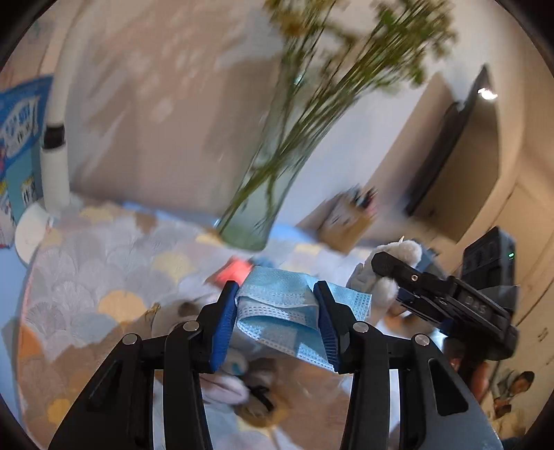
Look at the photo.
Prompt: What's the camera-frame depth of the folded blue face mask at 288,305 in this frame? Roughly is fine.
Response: 4 inches

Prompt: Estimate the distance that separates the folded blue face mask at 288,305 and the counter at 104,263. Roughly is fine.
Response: 9 inches

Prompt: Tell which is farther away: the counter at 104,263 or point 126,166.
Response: Point 126,166

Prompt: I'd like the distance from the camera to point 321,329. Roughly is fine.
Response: 4 inches

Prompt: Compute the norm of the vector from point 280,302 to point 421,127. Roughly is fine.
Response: 22 inches

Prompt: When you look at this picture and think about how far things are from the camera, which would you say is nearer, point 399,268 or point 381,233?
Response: Point 399,268

